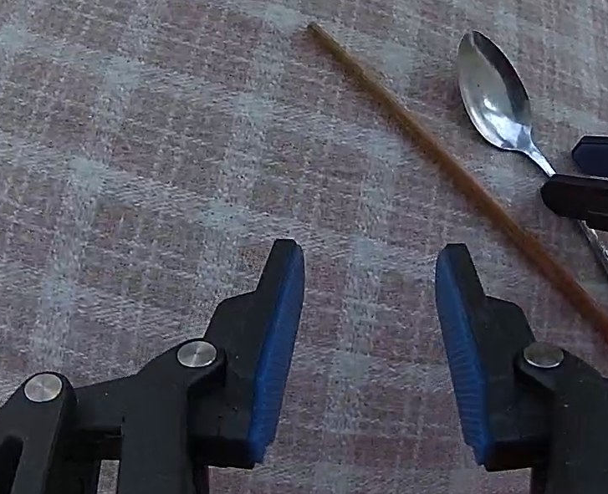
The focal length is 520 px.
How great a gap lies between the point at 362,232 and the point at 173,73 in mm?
87

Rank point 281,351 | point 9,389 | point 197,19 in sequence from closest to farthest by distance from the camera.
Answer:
point 281,351 → point 9,389 → point 197,19

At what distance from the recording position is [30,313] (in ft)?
0.500

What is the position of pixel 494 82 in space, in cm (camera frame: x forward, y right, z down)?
(19.1, 7.7, -6.5)

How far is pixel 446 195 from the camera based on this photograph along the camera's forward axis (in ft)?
0.617

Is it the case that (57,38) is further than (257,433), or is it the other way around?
(57,38)

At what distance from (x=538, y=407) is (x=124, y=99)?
156 millimetres

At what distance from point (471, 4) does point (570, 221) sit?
0.350 ft

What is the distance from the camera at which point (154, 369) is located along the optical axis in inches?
3.37

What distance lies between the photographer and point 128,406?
0.076 m

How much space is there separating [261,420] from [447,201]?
130 mm

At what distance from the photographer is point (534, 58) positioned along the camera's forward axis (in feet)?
0.678

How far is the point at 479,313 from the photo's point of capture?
0.306 ft

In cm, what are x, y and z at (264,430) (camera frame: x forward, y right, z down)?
(8.2, -0.7, 3.1)

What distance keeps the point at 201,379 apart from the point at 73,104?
123 mm

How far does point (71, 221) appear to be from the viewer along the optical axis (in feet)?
0.521

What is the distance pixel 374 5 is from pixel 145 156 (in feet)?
0.361

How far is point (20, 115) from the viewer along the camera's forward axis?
0.159 meters

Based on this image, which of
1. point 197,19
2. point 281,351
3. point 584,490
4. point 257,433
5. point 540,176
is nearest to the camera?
point 584,490

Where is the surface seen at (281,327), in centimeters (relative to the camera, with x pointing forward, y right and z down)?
(10.3, -0.5, 1.6)

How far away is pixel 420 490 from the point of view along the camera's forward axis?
170mm

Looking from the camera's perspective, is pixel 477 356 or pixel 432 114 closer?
pixel 477 356

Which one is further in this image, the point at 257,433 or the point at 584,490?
the point at 257,433
